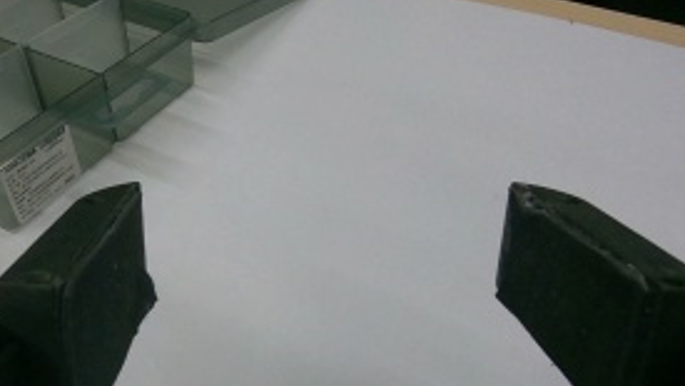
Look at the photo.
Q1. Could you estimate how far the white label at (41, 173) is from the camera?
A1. 21.4 cm.

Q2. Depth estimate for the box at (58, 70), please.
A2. 23.9 cm.

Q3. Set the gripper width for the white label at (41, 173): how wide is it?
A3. 3.2 cm.

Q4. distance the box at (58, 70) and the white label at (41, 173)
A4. 5.2 cm.

